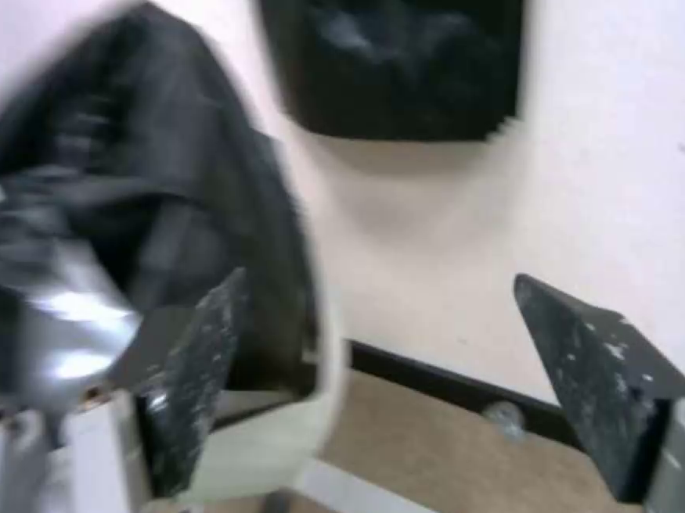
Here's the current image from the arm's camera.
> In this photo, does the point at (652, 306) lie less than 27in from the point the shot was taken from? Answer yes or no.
yes
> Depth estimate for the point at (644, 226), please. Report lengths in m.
0.393m
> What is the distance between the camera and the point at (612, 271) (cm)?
43.4cm
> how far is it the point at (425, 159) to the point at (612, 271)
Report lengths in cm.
24.3cm
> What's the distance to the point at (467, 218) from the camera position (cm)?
49.1cm
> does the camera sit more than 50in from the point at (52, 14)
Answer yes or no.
no
